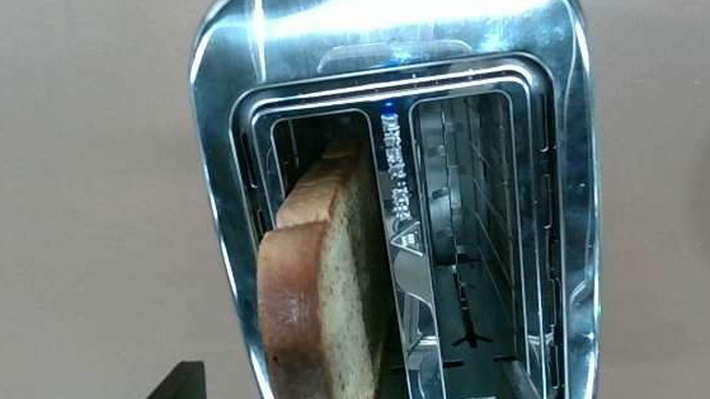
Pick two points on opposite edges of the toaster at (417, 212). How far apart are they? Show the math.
Real size ≈ 14.8 cm
Edges: (219, 237), (597, 190)
Size in the image = √((597 − 219)² + (237 − 190)²) = 381 px
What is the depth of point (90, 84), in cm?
36.2
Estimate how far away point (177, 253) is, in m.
0.398
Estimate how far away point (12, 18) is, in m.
0.350
